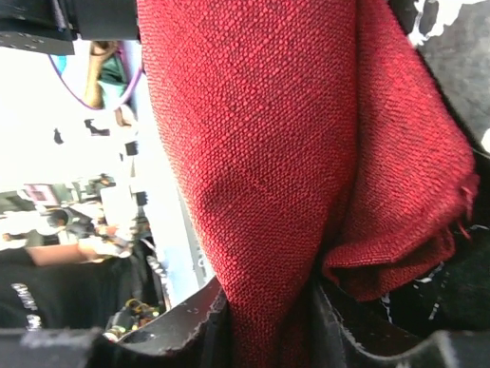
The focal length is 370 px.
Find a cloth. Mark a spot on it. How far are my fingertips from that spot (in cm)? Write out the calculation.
Where the fingertips would meet: pixel (274, 268), depth ≈ 14.9 cm
Cloth: pixel (316, 148), depth ≈ 9.4 cm
Forward = object depth - fingertip depth = 9.4 - 14.9 = -5.5 cm
Right of the fingertips ≈ 1.1 cm
Down from the fingertips ≈ -3.7 cm
Straight-line distance = √(forward² + right² + down²) = √((-5.5)² + 1.1² + (-3.7)²) = 6.7 cm
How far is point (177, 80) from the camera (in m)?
0.095
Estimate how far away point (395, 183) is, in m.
0.091
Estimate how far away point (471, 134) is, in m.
0.077
